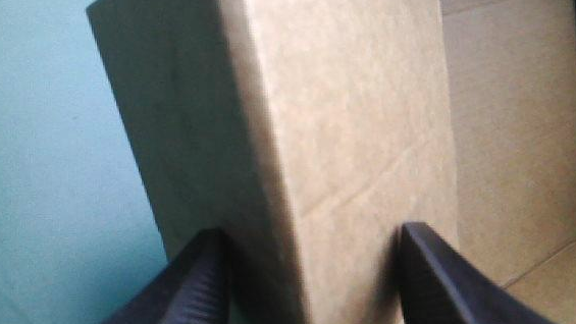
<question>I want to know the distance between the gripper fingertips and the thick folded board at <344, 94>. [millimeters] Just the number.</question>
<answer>41</answer>
